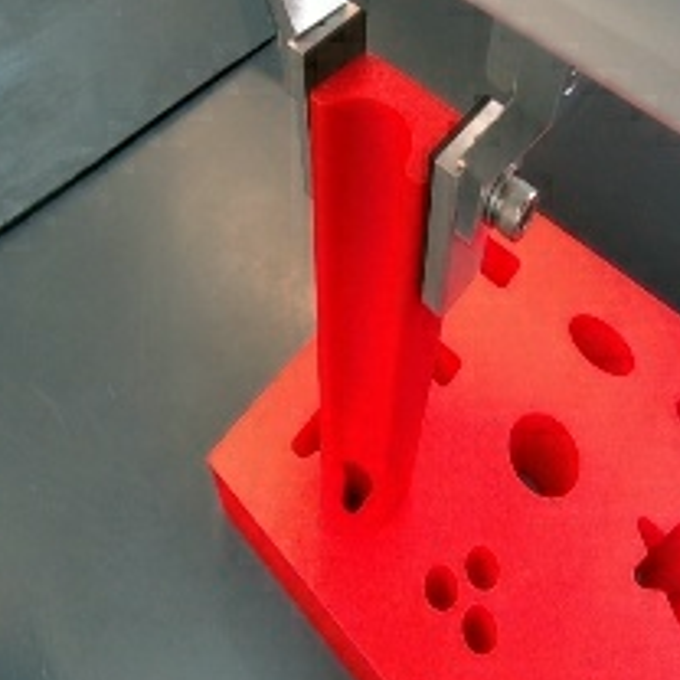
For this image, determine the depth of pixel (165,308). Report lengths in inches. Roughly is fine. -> Around 14 inches.
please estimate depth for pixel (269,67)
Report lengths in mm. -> It's roughly 474 millimetres from the lens.
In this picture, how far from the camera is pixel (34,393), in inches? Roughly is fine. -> Maybe 12 inches.
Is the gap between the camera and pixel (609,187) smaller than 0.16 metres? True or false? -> false
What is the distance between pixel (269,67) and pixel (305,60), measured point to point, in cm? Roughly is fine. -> roughly 39 centimetres
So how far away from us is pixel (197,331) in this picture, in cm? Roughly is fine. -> Estimated at 34 centimetres.
